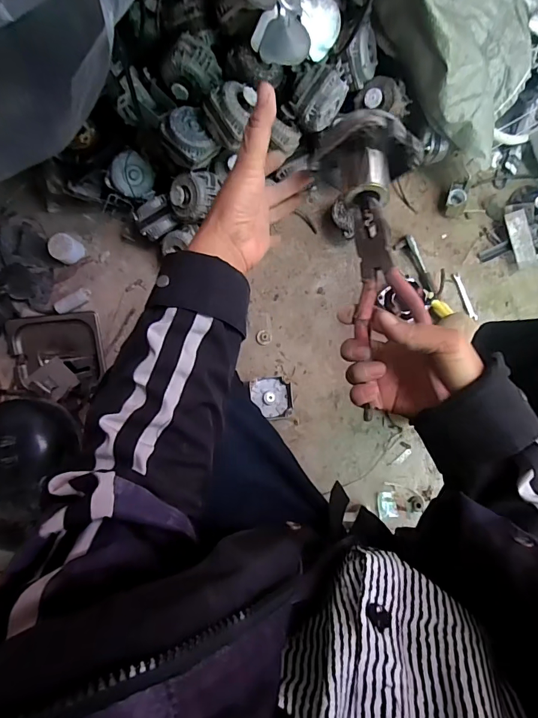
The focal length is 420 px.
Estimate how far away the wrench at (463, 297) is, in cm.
85.3
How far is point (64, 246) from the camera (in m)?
0.78
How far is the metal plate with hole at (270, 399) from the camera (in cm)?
81.8
